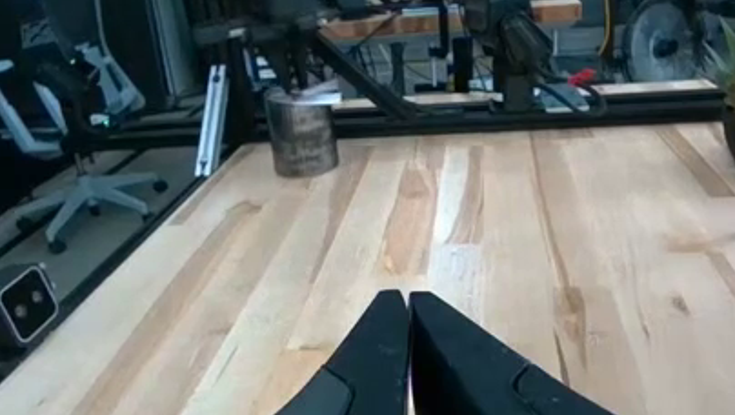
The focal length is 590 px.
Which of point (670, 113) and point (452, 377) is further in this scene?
point (670, 113)

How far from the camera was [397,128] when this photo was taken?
2.498ft

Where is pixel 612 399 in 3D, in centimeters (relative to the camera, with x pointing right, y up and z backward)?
(13.6, -10.6, -32.5)

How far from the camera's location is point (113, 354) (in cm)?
40.7

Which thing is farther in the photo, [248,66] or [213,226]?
[248,66]

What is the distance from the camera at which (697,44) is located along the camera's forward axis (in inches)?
130.21

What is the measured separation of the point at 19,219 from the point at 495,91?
9.191ft

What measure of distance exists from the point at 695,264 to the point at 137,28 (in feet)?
13.07

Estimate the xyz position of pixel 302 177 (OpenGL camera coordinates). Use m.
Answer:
(-0.073, 0.034, -0.672)

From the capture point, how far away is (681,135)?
26.01 inches

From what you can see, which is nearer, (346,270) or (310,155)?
(346,270)

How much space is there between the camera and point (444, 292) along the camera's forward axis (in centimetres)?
43.5

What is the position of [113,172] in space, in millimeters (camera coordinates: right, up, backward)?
(-1345, 188, -3115)

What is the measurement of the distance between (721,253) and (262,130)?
554 mm

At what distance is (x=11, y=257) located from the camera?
251.4 centimetres

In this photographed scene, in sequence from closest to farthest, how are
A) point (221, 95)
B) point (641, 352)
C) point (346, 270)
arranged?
point (641, 352) → point (346, 270) → point (221, 95)

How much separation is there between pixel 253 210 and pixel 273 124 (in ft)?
0.38

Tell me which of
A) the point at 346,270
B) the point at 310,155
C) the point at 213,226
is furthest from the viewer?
the point at 310,155

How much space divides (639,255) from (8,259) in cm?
272.5

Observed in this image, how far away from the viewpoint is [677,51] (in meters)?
3.19

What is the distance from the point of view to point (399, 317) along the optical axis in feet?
0.30

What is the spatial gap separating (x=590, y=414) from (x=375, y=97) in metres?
0.71

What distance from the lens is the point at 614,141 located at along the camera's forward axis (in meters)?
0.67
